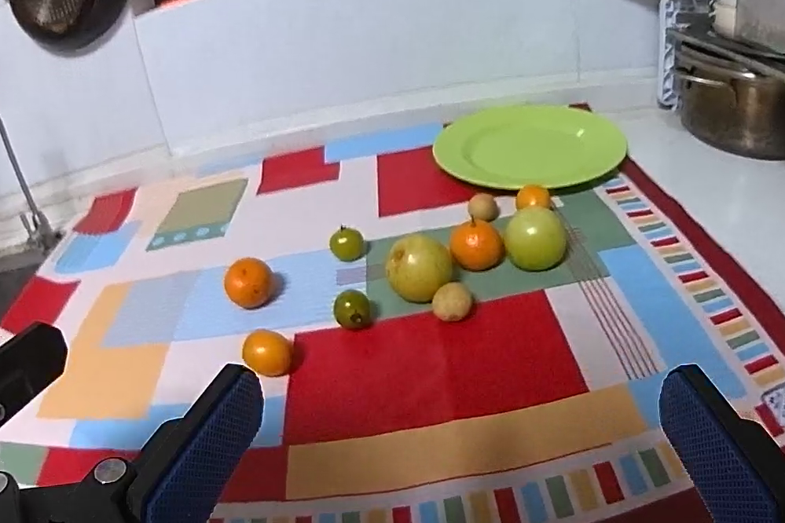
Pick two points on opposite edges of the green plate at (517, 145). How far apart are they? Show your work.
Physical span ≈ 22.1 cm
Edges: (433, 147), (626, 147)
Span in the image = 626 − 433 = 193 px
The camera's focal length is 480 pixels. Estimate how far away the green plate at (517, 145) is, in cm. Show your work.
Depth = focal length × physical span ÷ span in the image = 480 × 22.1 ÷ 193 = 55.0 cm
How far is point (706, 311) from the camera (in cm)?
31.6
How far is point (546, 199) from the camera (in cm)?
42.8
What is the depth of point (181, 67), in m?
0.547
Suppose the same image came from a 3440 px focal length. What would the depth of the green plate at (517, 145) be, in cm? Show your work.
Depth = focal length × physical span ÷ span in the image = 3440 × 22.1 ÷ 193 = 393.9 cm
